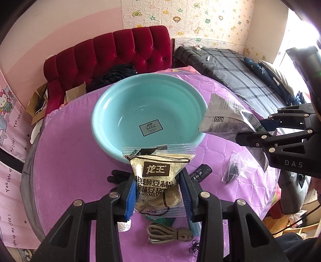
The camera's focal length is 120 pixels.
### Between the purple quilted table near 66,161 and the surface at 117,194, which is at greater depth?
purple quilted table near 66,161

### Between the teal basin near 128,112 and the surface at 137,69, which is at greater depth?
surface at 137,69

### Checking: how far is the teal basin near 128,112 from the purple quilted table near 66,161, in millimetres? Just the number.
243

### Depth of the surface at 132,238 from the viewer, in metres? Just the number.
0.209

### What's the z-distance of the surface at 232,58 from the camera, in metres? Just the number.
1.170

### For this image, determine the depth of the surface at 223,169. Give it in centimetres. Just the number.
28.5

